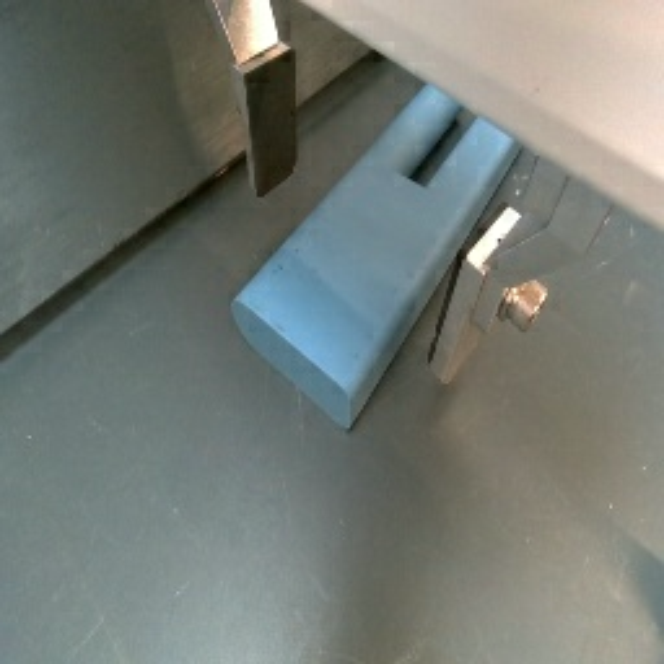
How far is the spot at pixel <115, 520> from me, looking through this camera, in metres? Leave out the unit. 0.124
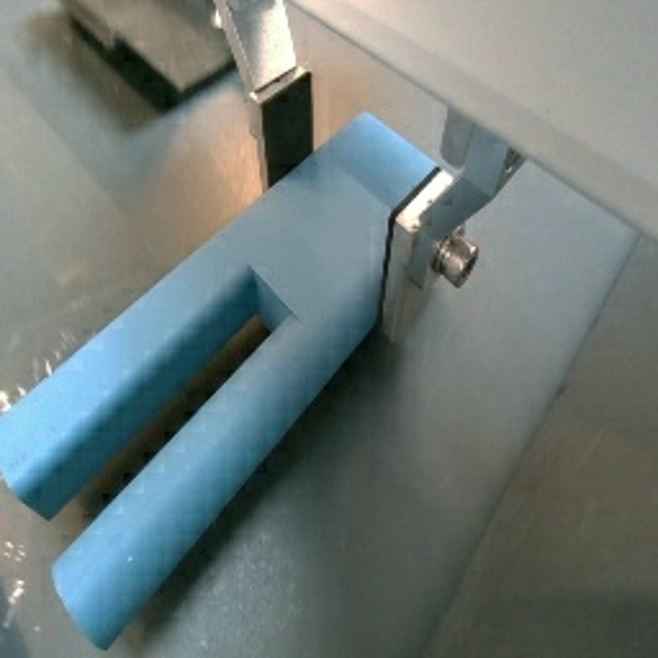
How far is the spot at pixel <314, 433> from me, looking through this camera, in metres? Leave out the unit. 0.136
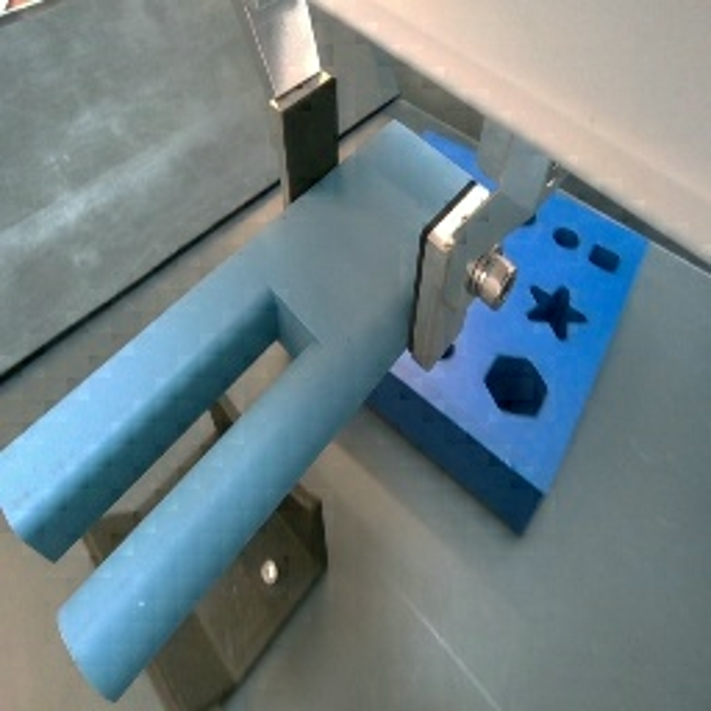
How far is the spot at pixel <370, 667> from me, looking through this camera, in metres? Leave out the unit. 0.261
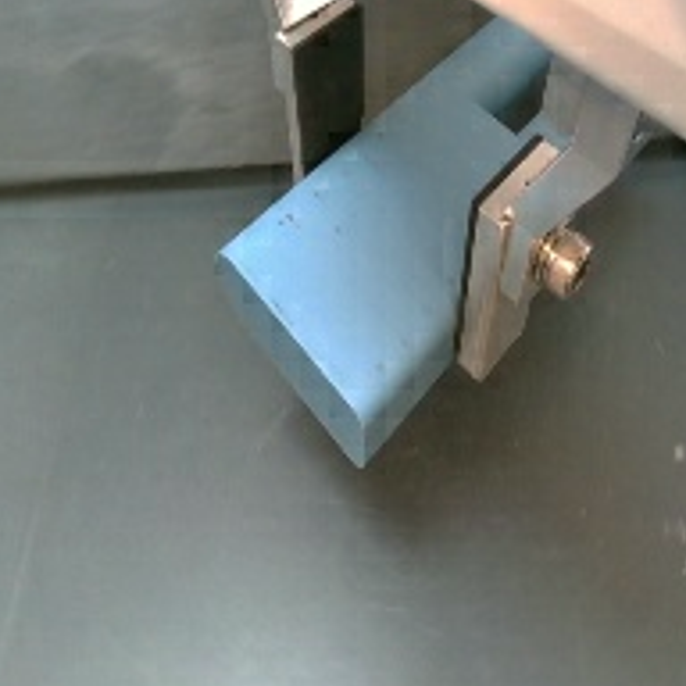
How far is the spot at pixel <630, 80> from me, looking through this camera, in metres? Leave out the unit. 0.068
